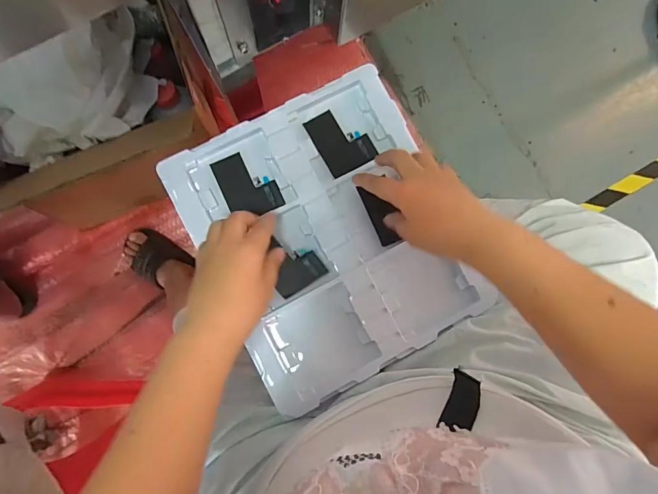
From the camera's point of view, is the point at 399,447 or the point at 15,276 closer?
the point at 399,447

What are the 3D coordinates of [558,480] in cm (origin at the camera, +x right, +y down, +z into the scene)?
(10.7, 10.9, 18.2)

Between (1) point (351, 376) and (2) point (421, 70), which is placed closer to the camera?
(1) point (351, 376)

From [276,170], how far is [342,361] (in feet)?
0.748

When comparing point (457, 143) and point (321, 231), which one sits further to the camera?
point (457, 143)

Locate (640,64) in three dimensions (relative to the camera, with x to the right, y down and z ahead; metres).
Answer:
(0.851, -0.499, 1.067)

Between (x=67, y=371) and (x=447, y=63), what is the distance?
1204 mm

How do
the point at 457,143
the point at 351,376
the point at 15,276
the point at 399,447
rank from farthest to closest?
the point at 457,143, the point at 15,276, the point at 351,376, the point at 399,447

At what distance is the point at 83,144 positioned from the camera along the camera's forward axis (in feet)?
2.135

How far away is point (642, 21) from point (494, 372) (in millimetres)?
1223

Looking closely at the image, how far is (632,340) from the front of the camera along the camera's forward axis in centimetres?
25.6

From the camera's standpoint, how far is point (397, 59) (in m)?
1.038

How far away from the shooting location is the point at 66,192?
726 mm

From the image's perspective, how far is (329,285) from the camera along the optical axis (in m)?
0.439

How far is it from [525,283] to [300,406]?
264 mm

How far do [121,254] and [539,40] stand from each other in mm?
1210

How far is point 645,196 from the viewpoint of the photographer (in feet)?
7.272

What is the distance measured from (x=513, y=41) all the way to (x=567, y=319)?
1.019m

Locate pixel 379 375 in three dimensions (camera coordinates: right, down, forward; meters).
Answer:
(0.055, 0.139, 0.421)

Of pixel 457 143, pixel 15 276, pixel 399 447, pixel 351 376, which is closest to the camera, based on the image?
pixel 399 447

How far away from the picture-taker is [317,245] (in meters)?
0.441

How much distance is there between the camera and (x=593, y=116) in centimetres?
105.4

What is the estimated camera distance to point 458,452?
222mm
